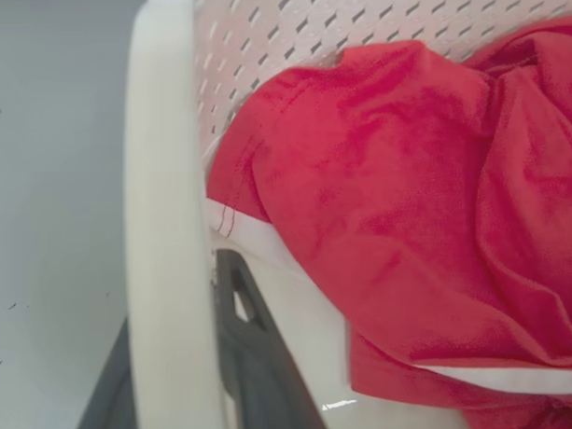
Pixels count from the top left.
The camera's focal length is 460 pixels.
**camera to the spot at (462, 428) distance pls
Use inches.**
8.3 inches

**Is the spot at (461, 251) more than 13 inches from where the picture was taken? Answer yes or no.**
No

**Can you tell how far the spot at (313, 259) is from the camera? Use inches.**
7.9 inches

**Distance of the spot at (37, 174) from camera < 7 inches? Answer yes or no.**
No

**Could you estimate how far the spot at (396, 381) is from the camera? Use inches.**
7.9 inches

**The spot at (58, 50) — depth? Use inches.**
9.4 inches

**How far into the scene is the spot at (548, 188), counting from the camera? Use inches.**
7.9 inches

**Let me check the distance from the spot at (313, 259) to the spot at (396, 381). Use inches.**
2.4 inches

